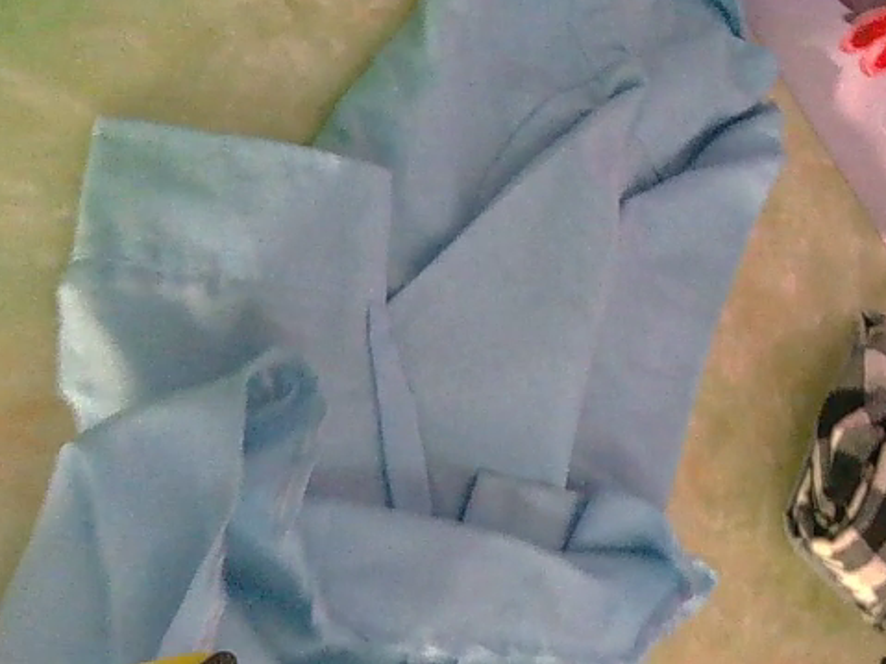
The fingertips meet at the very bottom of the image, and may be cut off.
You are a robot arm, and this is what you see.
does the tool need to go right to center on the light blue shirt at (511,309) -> No
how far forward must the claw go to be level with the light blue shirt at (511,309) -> 0.247m
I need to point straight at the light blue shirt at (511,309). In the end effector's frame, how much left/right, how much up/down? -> Left by 0.022m, then down by 0.046m
